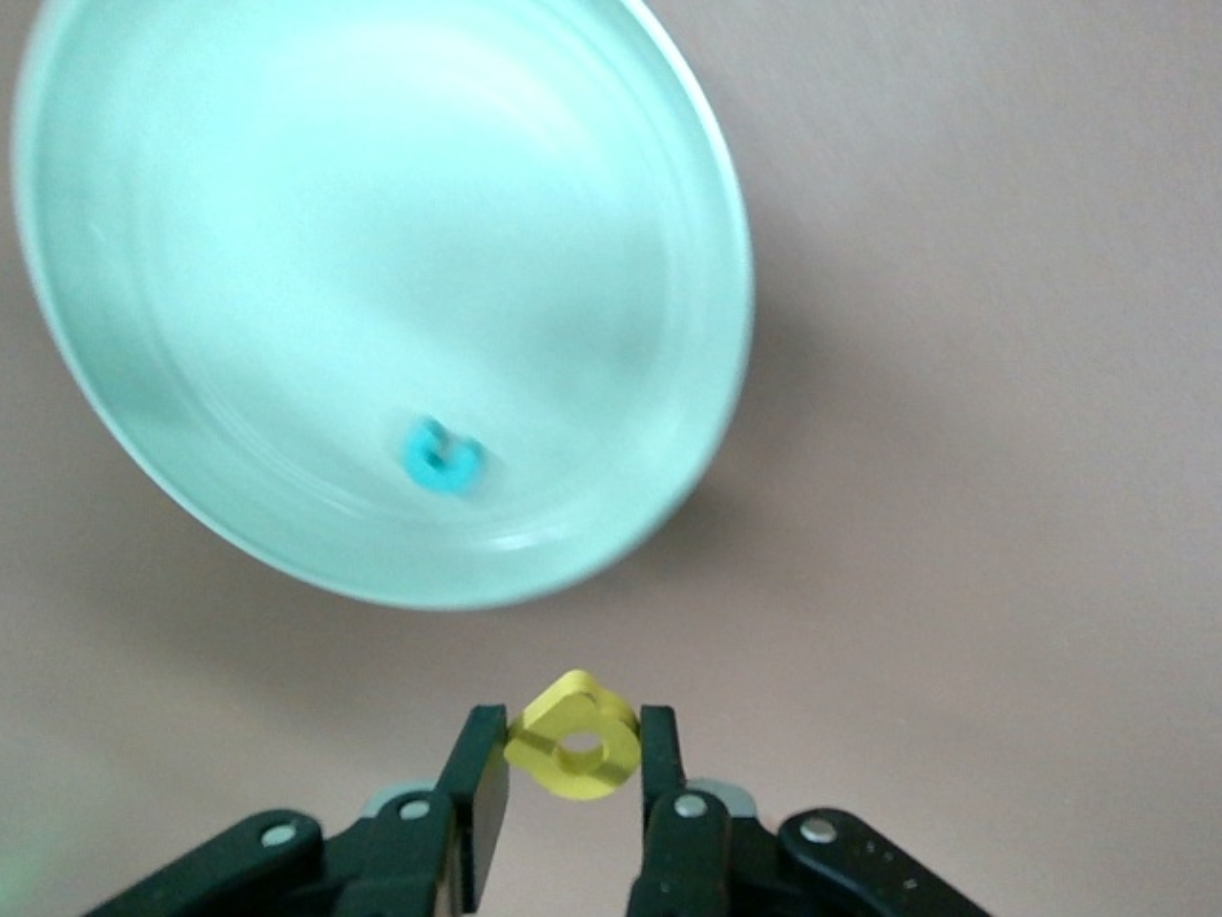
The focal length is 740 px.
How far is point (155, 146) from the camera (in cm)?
20.5
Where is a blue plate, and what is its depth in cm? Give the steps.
Position in the image: (392, 268)
Edge pixels: (42, 304), (751, 304)
Apparent size = 751 - 42 = 709 px
Real size ≈ 19.7 cm
Distance = focal length * real size / apparent size = 740 * 19.7 / 709 = 20.6 cm
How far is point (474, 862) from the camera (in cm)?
12.7
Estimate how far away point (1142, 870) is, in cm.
30.1
